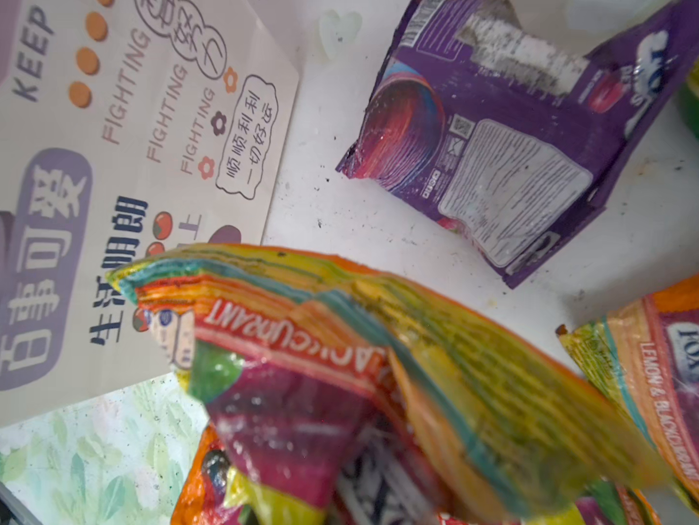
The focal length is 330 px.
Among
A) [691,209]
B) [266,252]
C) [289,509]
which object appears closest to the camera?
[289,509]

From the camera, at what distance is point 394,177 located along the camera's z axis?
214 millimetres

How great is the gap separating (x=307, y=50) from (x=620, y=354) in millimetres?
267

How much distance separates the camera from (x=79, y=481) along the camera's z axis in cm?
30.6

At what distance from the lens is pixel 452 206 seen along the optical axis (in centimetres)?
20.7

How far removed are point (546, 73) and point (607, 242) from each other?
0.10 m

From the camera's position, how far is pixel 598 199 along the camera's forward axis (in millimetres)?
171

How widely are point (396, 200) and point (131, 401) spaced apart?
30.0 centimetres

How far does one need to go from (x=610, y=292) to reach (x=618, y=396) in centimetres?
5.5

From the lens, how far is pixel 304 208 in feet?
0.83

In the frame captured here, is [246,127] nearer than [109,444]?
Yes

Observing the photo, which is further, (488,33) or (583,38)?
(583,38)

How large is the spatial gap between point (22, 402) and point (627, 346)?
0.28 metres

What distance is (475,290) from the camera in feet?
0.72

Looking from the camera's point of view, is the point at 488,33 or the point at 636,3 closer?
the point at 488,33

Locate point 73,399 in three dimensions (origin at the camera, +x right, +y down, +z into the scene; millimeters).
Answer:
(-132, 61, 139)

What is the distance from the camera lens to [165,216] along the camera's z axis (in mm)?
167

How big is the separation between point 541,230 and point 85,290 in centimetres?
22.3

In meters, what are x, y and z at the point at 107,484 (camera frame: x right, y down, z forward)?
(-0.246, 0.210, 0.296)

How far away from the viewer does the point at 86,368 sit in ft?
0.47

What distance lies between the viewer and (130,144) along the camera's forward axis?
137 millimetres

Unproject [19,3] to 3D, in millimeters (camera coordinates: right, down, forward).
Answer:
(-101, -75, 92)

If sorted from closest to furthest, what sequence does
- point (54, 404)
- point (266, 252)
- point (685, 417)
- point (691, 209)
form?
point (266, 252) < point (54, 404) < point (685, 417) < point (691, 209)
